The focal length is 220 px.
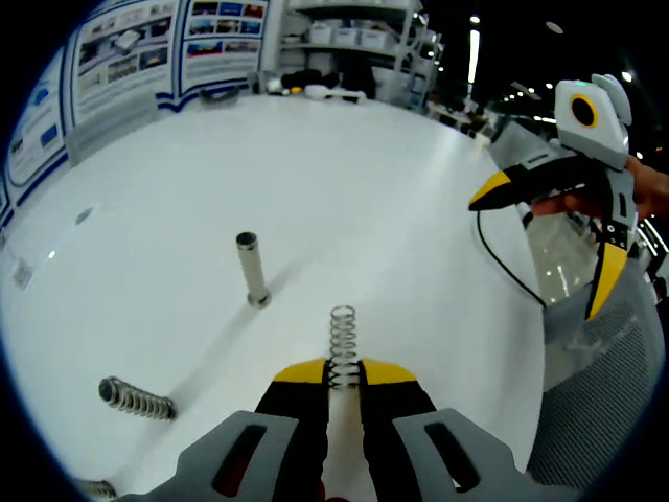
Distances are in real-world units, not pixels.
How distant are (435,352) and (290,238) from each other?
0.151 metres

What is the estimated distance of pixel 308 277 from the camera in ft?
0.550

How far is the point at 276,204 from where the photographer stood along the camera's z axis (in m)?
0.224

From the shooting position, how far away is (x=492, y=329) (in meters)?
0.157

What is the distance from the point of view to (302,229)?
8.03 inches

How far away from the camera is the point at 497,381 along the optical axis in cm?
12.3

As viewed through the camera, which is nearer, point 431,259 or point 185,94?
point 431,259

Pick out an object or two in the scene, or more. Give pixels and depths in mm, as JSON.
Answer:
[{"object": "spring", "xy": [343, 333], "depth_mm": 140}, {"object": "bare pin", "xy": [250, 271], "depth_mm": 118}]

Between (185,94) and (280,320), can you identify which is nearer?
(280,320)

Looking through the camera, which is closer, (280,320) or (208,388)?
(208,388)

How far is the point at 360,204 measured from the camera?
249 millimetres

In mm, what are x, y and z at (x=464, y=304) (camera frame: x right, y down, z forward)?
(113, 44, 173)

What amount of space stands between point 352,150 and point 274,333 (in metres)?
0.352

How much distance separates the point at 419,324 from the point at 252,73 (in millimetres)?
2421

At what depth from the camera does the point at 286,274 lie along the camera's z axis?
16.7 centimetres

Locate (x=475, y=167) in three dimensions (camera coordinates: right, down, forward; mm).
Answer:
(388, -250, 508)

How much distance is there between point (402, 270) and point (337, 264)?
0.058m

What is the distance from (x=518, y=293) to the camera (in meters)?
0.194
